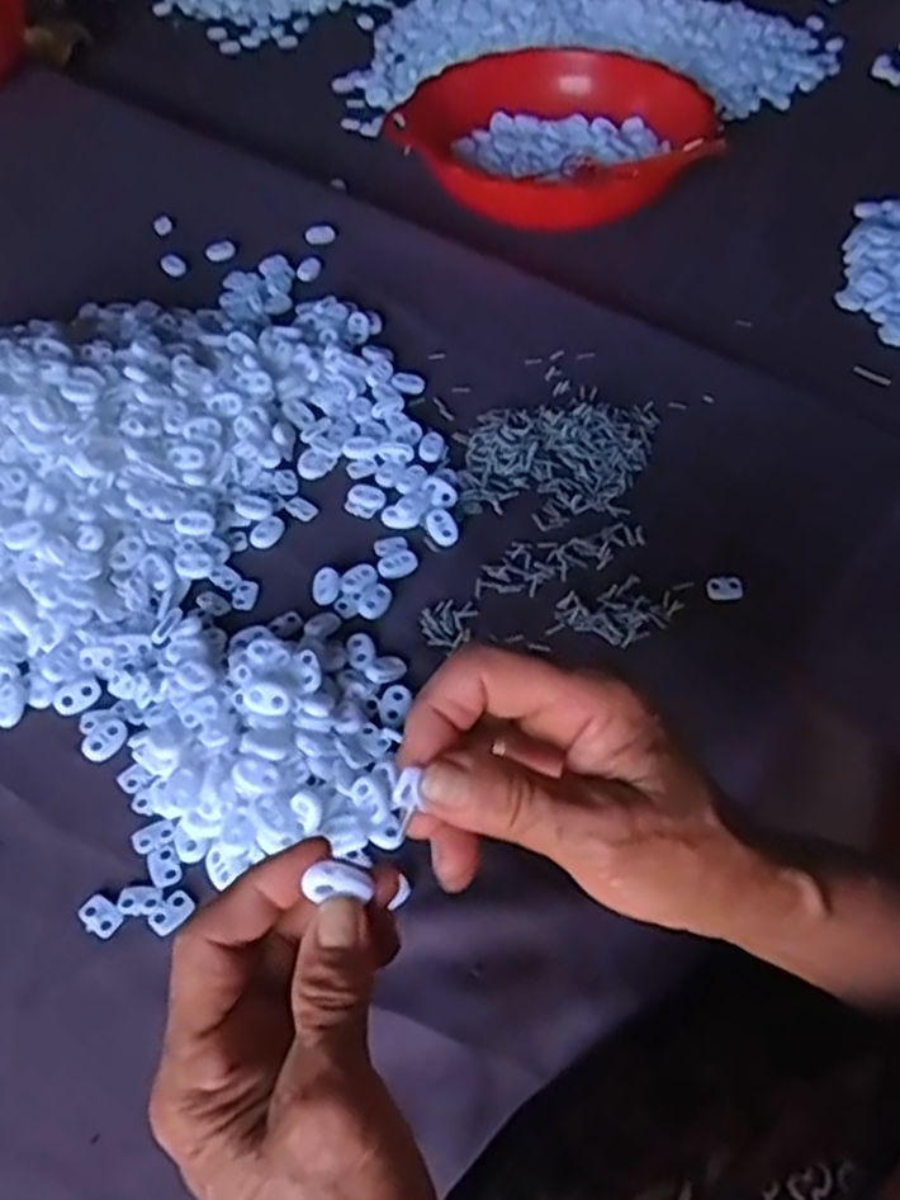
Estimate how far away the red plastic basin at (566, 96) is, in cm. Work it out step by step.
Endpoints: (386, 135), (721, 135)
Actual span ≈ 27.6 cm
Span in the image = 721 - 386 = 335 px
Focal length ≈ 930 px
Distance from the camera = focal length * actual span / span in the image = 930 * 27.6 / 335 = 76.6 cm
